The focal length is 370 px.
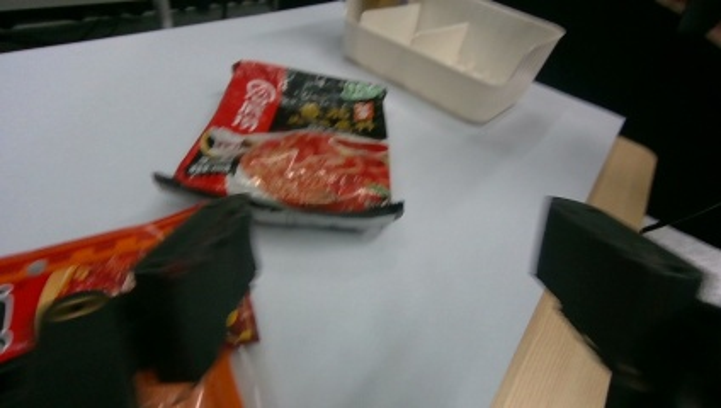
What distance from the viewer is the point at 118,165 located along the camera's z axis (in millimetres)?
267

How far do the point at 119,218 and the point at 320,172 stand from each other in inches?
5.14

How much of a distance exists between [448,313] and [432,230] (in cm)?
7.0

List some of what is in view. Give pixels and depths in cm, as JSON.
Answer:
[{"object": "white divided tray", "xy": [476, 94], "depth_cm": 38.2}]

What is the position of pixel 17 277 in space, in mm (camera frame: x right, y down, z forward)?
(-169, 36, 181)

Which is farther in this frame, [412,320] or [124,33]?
[124,33]

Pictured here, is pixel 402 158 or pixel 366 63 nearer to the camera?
pixel 402 158

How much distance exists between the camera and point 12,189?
0.235 m

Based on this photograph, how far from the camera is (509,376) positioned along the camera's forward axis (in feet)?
0.663

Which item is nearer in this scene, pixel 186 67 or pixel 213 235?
pixel 213 235

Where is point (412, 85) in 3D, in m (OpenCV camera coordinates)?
(0.060, -0.138, 0.429)

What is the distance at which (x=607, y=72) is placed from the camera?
61.9 centimetres

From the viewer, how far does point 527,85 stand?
0.442 m

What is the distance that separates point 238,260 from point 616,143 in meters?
0.543

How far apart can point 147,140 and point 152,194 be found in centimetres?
6.7

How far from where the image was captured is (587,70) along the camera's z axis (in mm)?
633

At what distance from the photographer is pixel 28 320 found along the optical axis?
167 millimetres

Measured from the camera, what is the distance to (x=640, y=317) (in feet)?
0.207
